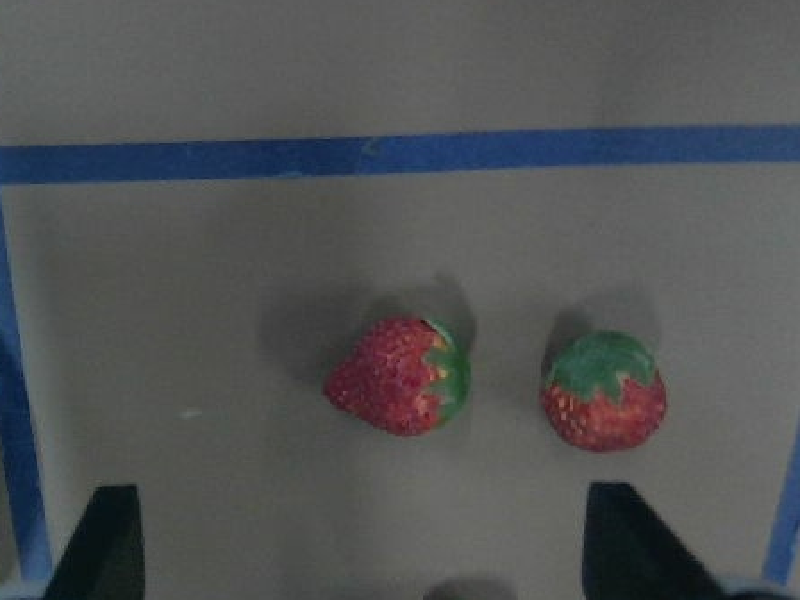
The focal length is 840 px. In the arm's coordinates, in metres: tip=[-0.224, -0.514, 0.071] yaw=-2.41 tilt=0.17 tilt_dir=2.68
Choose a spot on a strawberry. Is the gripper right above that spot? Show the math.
Strawberry: pixel (404, 381)
Where the gripper would land: (333, 368)
Gap right in the picture ~ 0.017 m
Gap up in the picture ~ 0.002 m
Picture right, in the arm's axes = (cos(yaw), sin(yaw)) = (cos(-2.41), sin(-2.41)) = (-0.744, -0.668)
Picture up, in the arm's axes = (-sin(yaw), cos(yaw)) = (0.668, -0.744)
Move = gap right * picture right + gap up * picture up = 0.017 * (-0.744, -0.668) + 0.002 * (0.668, -0.744) = (-0.011, -0.013) m
New position = tip + move = (-0.224, -0.514) + (-0.011, -0.013) = (-0.235, -0.527) m
Length of the move = sqrt((-0.011)**2 + (-0.013)**2) = 0.017 m
Lined up (within 0.02 m)? 0.017 < 0.02, so yes
